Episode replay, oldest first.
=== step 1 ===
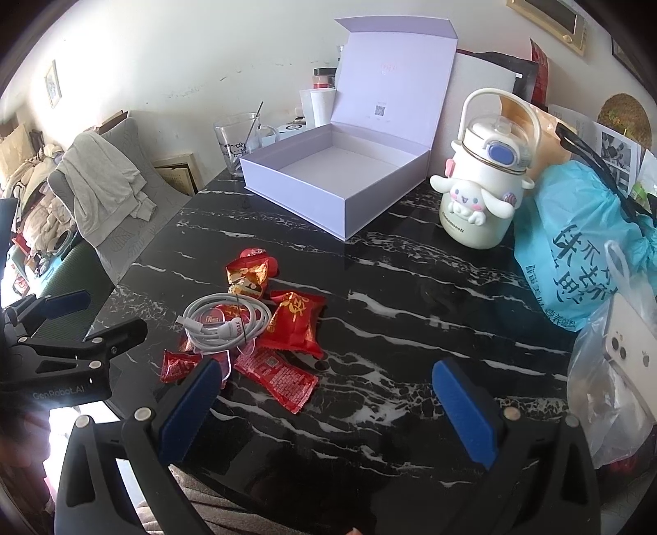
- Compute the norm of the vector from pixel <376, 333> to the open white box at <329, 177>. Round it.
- Approximately 28 cm.
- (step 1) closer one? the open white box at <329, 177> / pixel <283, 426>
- Pixel <283, 426>.
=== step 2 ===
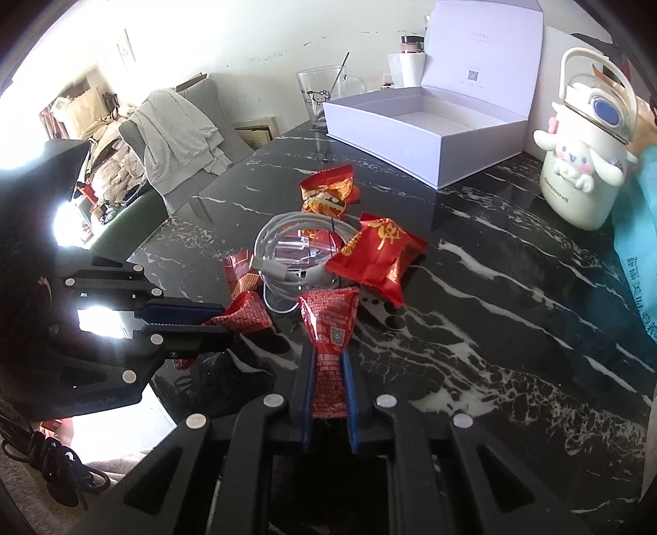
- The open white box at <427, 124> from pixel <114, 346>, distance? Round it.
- Approximately 47 cm.
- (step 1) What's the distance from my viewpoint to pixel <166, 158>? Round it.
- Approximately 84 cm.
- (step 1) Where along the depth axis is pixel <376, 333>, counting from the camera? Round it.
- Approximately 22 cm.
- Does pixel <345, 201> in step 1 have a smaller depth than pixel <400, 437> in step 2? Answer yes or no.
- No.
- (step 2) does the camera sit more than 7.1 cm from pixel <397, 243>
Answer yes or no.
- Yes.
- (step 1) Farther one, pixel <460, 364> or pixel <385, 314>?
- Pixel <385, 314>.
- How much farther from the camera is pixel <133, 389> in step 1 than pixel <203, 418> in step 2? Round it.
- 12 cm.
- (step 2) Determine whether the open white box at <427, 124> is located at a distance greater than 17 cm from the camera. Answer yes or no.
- Yes.
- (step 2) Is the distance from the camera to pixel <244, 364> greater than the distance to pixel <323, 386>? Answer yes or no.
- Yes.
